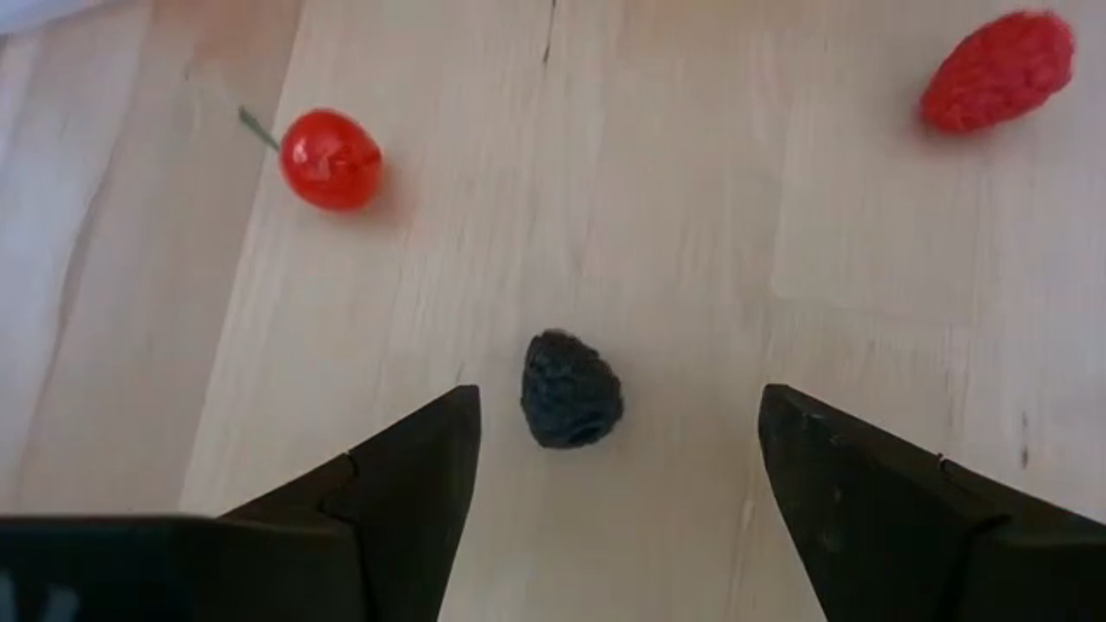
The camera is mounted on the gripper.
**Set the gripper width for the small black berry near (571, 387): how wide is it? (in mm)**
roughly 22 mm

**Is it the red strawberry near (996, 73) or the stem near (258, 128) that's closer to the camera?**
the red strawberry

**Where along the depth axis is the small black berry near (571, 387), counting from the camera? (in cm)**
roughly 12.1 cm

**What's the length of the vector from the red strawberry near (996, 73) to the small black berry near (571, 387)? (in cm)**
roughly 11.9 cm

